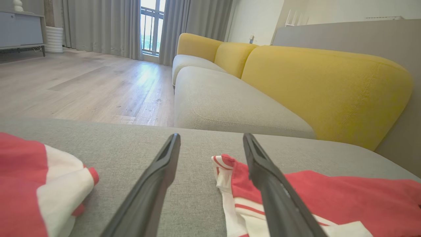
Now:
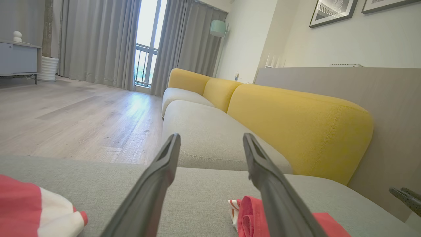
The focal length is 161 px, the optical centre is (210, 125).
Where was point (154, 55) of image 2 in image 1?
[160, 19]
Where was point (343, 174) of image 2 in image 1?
[370, 141]
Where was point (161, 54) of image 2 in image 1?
[168, 18]
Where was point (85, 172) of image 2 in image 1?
[96, 132]
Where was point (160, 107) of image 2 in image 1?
[170, 76]
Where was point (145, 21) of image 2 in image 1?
out of view
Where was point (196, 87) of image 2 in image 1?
[207, 53]
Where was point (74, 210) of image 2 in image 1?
[83, 168]
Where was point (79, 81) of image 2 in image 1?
[87, 52]
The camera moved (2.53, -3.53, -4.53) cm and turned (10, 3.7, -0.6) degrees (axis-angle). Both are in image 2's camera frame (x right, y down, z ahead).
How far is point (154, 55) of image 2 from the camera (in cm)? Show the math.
In image 1: (160, 19)
Lens distortion: small
Corrected for the turn = (160, 19) rotated by (-10, -3.7, 0.6) degrees = (154, 53)
Parallax in y = 53 - 55 = -2 px, too small to triangulate
Estimated depth ~ 335.9 cm
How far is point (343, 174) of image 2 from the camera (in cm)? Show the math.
In image 1: (370, 141)
Lens distortion: too large to triangulate
Estimated depth ~ 74.6 cm
